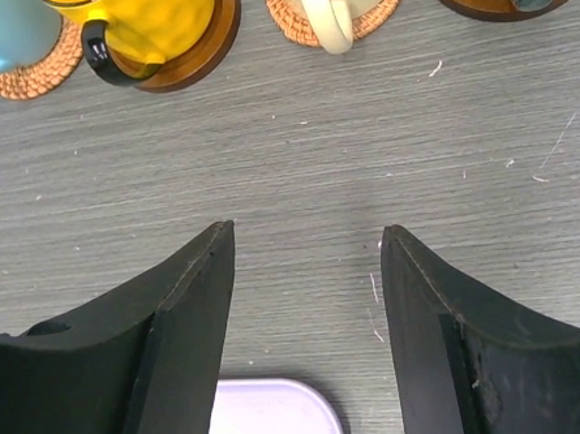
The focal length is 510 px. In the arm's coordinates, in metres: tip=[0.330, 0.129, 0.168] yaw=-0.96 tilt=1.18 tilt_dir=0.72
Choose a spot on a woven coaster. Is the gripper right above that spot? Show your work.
Woven coaster: at (292, 24)
Where the gripper would land: (384, 280)
Offset right in the picture: about -0.052 m
Offset up in the picture: about 0.167 m
Picture right, in the arm's axes = (cos(yaw), sin(yaw)) = (cos(-0.96), sin(-0.96)) = (0.574, -0.819)
Picture up, in the arm's axes = (-sin(yaw), cos(yaw)) = (0.819, 0.574)
Move = offset right * picture right + offset up * picture up = -0.052 * (0.574, -0.819) + 0.167 * (0.819, 0.574) = (0.107, 0.138) m
Goal = tip + move = (0.330, 0.129) + (0.107, 0.138) = (0.437, 0.267) m
Distance to move = sqrt(0.107^2 + 0.138^2) = 0.175 m
Lined up (within 0.02 m)? 0.175 >= 0.02, so no
